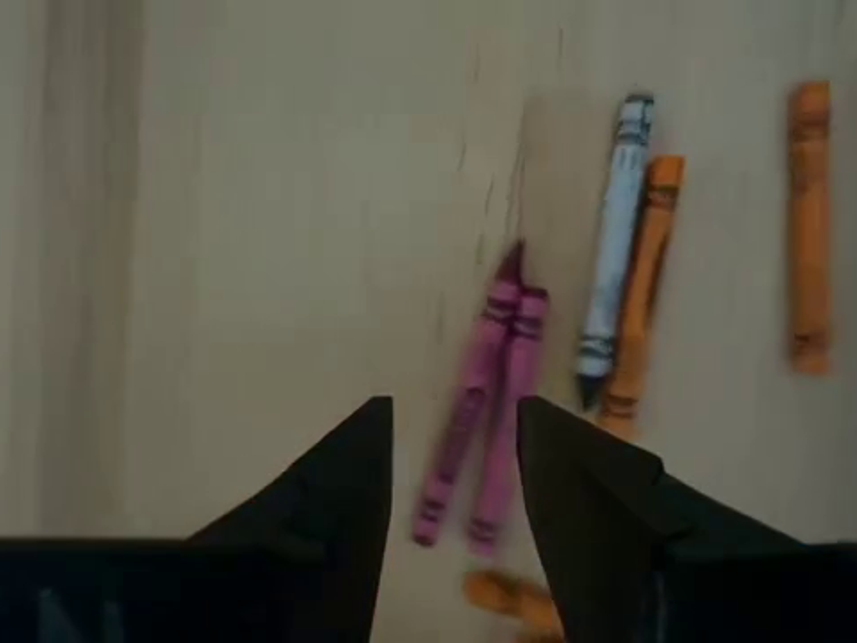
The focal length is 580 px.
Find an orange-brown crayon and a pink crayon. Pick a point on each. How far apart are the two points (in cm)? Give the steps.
Orange-brown crayon: at (811, 329), depth ~ 16.4 cm
Pink crayon: at (482, 358), depth ~ 16.8 cm
Offset across the image ~ 9.4 cm
Depth offset = 16.8 - 16.4 = 0.4 cm
Distance = sqrt(offset across the image**2 + depth offset**2) = sqrt(9.4**2 + 0.4**2) = 9.4 cm
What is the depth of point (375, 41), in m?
0.162
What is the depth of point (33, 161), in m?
0.164
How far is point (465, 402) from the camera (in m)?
0.169
